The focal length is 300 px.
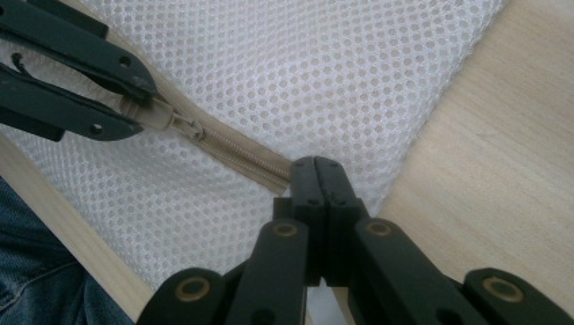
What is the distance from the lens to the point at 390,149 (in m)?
0.106

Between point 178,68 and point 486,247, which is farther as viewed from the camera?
point 178,68

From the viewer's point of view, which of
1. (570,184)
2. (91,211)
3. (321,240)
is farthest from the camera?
(91,211)

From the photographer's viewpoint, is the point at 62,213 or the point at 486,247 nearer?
the point at 486,247

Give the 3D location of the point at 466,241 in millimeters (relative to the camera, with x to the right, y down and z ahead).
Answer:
(64, 28, 105)

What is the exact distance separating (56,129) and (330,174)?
8.4cm

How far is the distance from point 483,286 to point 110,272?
0.135 m

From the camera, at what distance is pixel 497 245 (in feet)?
0.337

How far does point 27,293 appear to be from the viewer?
19.8cm

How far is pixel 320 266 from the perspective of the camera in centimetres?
7.4

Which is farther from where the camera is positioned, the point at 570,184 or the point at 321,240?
the point at 570,184

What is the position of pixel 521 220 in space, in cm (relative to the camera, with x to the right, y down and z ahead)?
(8.2, 2.0, 10.2)

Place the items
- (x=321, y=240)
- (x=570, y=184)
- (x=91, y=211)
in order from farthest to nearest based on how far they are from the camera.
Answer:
(x=91, y=211) → (x=570, y=184) → (x=321, y=240)

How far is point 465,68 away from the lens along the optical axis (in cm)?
10.9

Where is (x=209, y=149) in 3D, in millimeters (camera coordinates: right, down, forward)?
(-30, -5, 114)

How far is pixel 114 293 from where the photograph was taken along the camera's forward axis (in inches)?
4.89

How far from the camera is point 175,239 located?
0.379 feet

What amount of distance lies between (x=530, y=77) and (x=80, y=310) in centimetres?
28.6

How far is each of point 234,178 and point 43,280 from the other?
19.8 cm

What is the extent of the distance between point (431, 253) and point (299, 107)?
2.85 inches

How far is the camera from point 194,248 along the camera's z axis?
0.352ft

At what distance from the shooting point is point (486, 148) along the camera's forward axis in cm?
10.6
